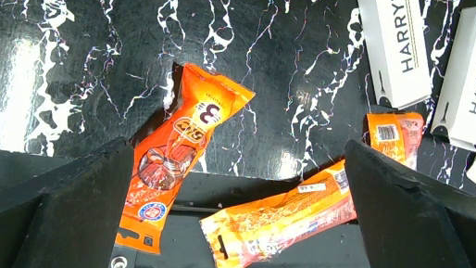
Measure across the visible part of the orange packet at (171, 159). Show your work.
Actual size ~ 17.9 cm
Endpoints: (121, 244), (221, 76)
Size in pixels = sqrt((221 - 121)**2 + (244 - 76)**2) = 196 px
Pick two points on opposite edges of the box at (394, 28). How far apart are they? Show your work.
Actual size ~ 6.3 cm
Endpoints: (364, 34), (422, 24)
Size in pixels = sqrt((422 - 364)**2 + (34 - 24)**2) = 59 px
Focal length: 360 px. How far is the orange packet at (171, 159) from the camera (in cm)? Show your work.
Depth = focal length * actual size / size in pixels = 360 * 17.9 / 196 = 32.9 cm
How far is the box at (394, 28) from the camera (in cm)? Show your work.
Depth = focal length * actual size / size in pixels = 360 * 6.3 / 59 = 38.4 cm
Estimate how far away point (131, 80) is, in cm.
32.4
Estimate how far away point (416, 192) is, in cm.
9.2
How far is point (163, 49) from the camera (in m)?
0.332
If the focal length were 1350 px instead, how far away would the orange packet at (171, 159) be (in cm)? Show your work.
Depth = focal length * actual size / size in pixels = 1350 * 17.9 / 196 = 123.3 cm
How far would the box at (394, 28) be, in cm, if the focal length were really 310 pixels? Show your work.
Depth = focal length * actual size / size in pixels = 310 * 6.3 / 59 = 33.1 cm
